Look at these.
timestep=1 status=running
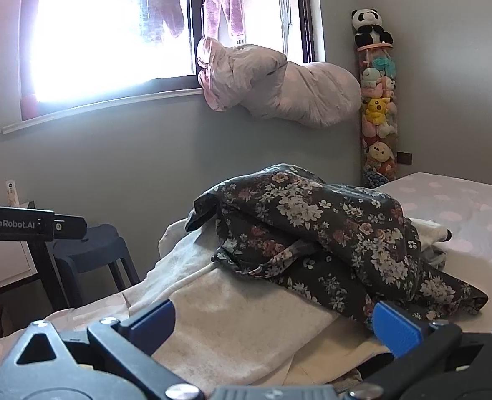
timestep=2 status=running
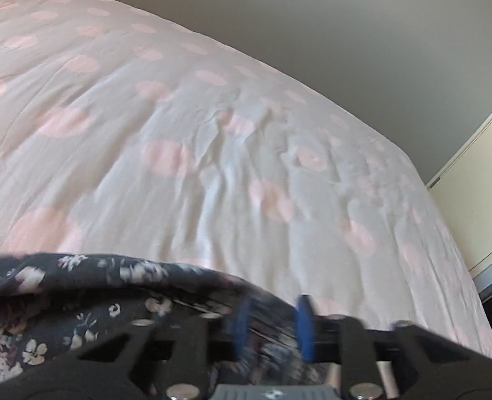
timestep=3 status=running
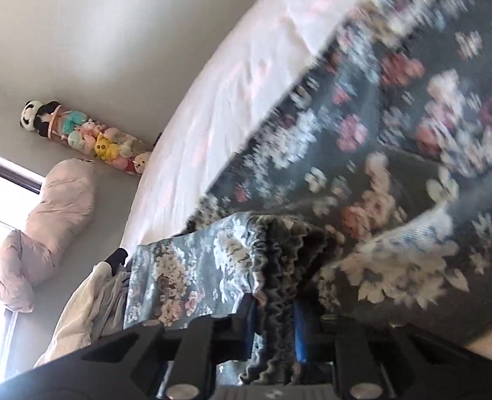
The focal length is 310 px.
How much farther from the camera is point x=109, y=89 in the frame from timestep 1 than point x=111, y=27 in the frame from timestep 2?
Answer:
0.583 metres.
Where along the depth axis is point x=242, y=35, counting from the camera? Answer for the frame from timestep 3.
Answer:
0.718 metres.
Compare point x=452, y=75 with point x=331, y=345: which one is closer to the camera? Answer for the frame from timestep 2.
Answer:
Point x=331, y=345.
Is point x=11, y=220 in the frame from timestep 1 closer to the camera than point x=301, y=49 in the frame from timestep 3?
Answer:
Yes.
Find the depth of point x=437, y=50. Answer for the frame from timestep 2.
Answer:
1.367 metres.
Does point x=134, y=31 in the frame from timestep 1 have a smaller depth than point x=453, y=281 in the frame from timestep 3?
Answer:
No.
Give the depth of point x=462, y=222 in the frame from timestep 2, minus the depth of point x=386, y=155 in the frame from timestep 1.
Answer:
-0.431 metres.
